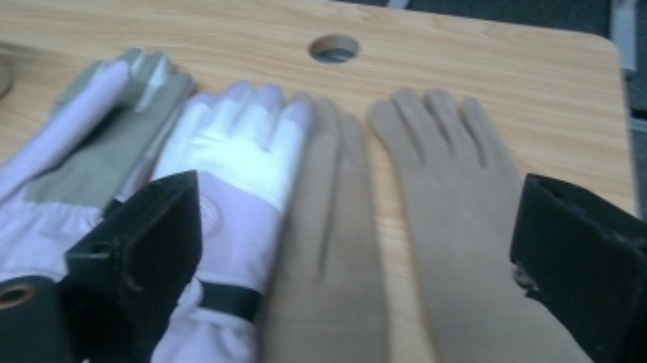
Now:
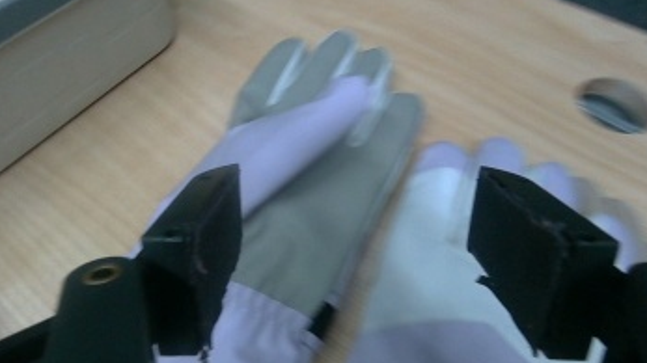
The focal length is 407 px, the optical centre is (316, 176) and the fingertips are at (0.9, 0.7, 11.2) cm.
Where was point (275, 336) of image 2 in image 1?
[75, 224]
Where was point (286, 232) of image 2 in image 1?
[86, 168]
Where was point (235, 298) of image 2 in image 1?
[46, 210]
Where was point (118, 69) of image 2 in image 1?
out of view
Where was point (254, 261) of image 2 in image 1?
[63, 188]
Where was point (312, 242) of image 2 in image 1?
[105, 169]
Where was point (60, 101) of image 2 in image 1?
out of view
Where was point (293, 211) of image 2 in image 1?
[93, 155]
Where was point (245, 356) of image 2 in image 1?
[51, 235]
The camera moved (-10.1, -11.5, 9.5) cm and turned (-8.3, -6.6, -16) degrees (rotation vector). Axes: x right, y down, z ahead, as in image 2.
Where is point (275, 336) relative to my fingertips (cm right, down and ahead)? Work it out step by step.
Match in image 1: (75, 224)
Lens distortion: small
With the camera's turn undone = (75, 224) rotated by (8.3, 6.6, 16) degrees = (137, 106)
Disparity in y = 106 - 336 = -230 px
Pixels from centre = 106 - 176 = -70 px
Depth = (focal length * move down - pixels from centre * move ahead) / disparity = (407 * (-11.5) - (-70) * 9.5) / (-230) = (-4680.5 - (-665)) / (-230) = -4015.5 / (-230) = 17.5 cm
Right of the camera = (x - centre x) * depth / focal length = (275 - 316) * 17.5 / 407 = -1.8 cm
Down from the camera = (y - centre y) * depth / focal length = (336 - 176) * 17.5 / 407 = 6.9 cm
From the fingertips = (right, down, depth) - fingertips = (-1.8, 6.9, 17.5) - (0.9, 0.7, 11.2) = (-2.7, 6.2, 6.3) cm
Would closing now pinch that exact spot? no
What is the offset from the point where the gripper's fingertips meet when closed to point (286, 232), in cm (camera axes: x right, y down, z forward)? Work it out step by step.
Match in image 1: (86, 168)
Lens distortion: small
With the camera's turn undone = (86, 168) rotated by (8.3, 6.6, 16) degrees = (158, 56)
Disparity in y = 56 - 232 = -176 px
Pixels from centre = 56 - 176 = -120 px
Depth = (focal length * move down - pixels from centre * move ahead) / disparity = (407 * (-11.5) - (-120) * 9.5) / (-176) = (-4680.5 - (-1140)) / (-176) = -3540.5 / (-176) = 20.1 cm
Right of the camera = (x - centre x) * depth / focal length = (286 - 316) * 20.1 / 407 = -1.5 cm
Down from the camera = (y - centre y) * depth / focal length = (232 - 176) * 20.1 / 407 = 2.8 cm
From the fingertips = (right, down, depth) - fingertips = (-1.5, 2.8, 20.1) - (0.9, 0.7, 11.2) = (-2.4, 2.1, 8.9) cm
Would closing now pinch that exact spot? no
